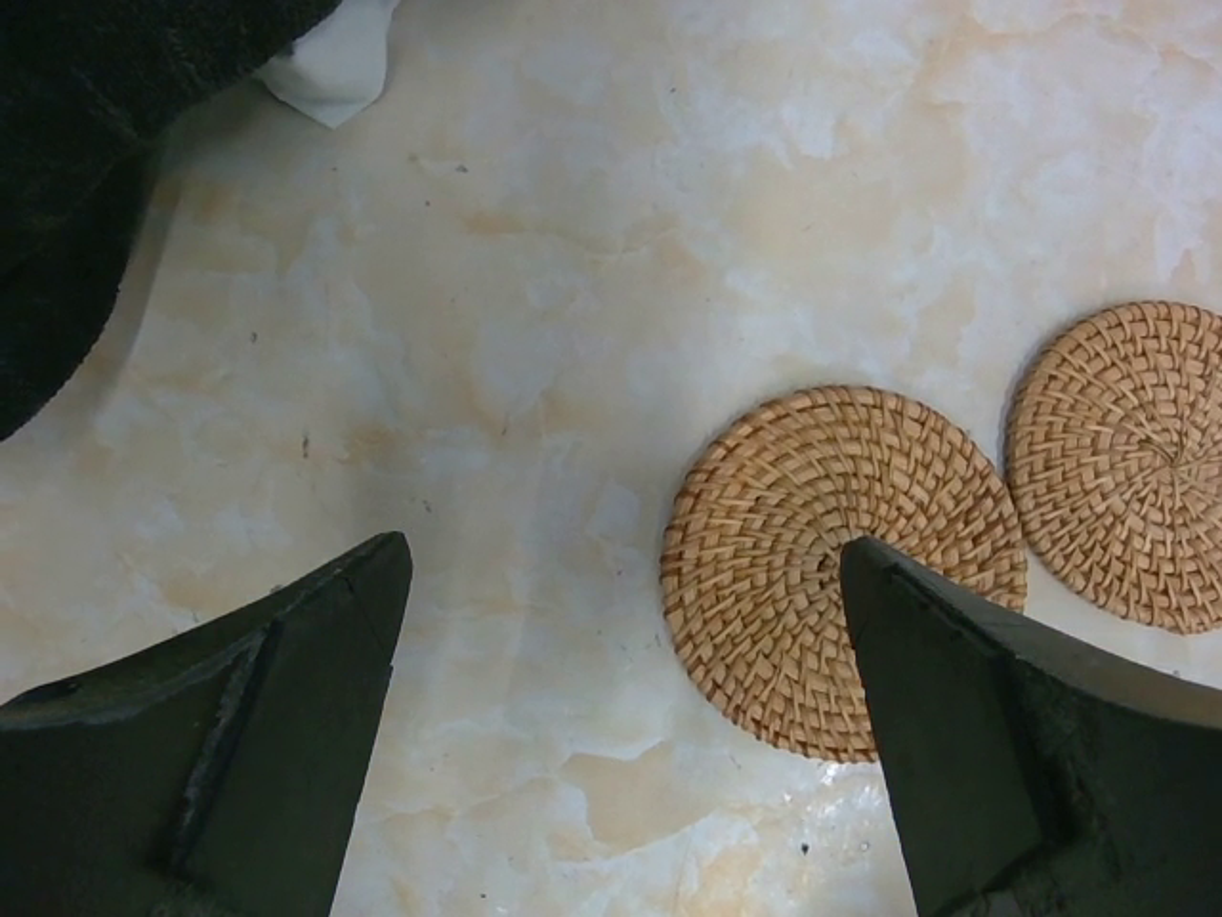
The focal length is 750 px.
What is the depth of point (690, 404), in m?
0.22
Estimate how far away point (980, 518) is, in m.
0.22
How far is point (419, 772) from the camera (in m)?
0.20
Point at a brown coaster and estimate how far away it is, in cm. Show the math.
Position in the image: (825, 467)
Endpoints: (703, 692), (961, 429)
Size in the image = √((961 - 703)² + (692 - 429)²) = 368 px
Real size ≈ 10.7 cm
Depth = focal length · real size / size in the image = 750 · 10.7 / 368 = 21.8 cm
